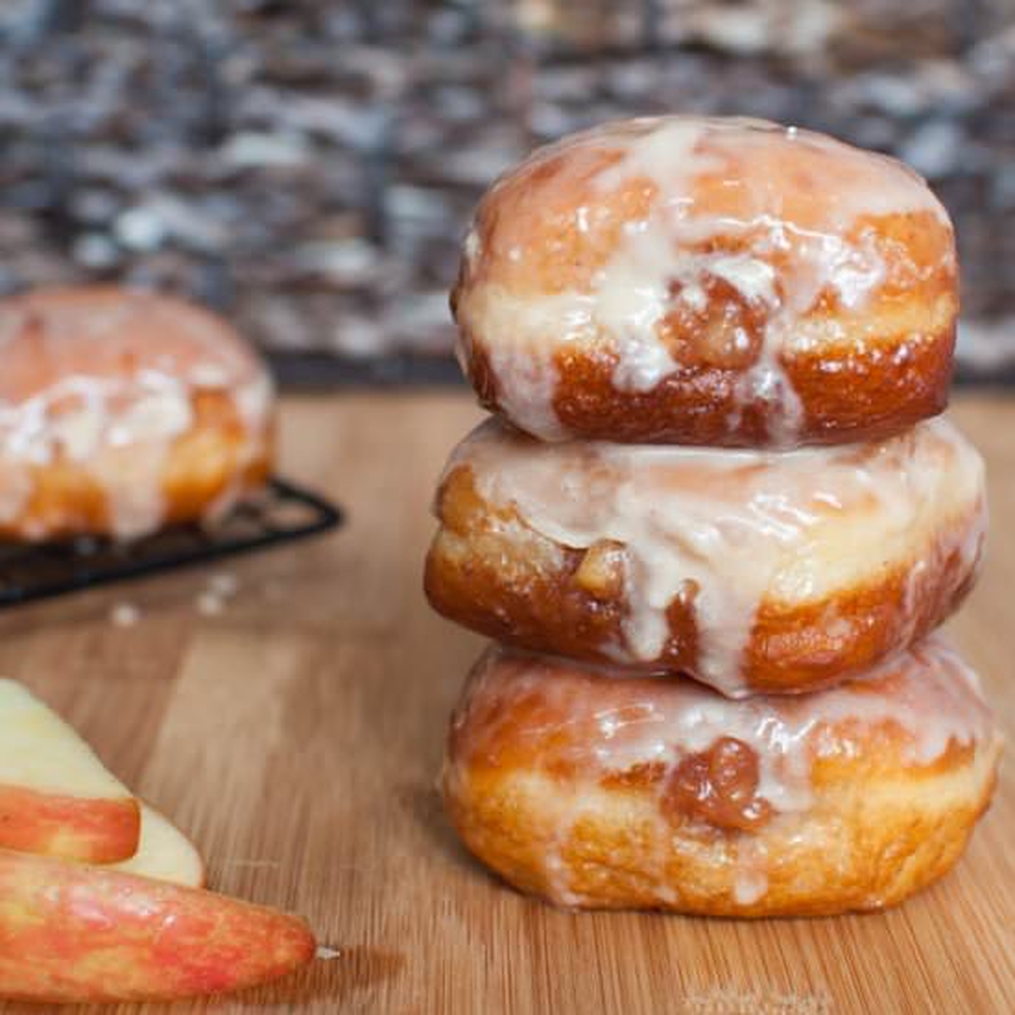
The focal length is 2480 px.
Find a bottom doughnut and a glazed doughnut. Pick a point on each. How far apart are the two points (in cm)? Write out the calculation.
Bottom doughnut: pixel (720, 783), depth ≈ 38.5 cm
Glazed doughnut: pixel (707, 552), depth ≈ 37.6 cm
Offset in the image plane ≈ 3.6 cm
Depth offset = 38.5 - 37.6 = 0.9 cm
Total distance = sqrt(offset in the image plane^2 + depth offset^2) = sqrt(3.6^2 + 0.9^2) = 3.7 cm
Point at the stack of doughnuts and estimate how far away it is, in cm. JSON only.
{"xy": [715, 526], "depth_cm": 37.5}
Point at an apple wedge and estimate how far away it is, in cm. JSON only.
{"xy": [163, 853], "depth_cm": 38.2}
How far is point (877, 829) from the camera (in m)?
0.388
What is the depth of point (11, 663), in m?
0.504
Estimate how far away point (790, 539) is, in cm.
37.4
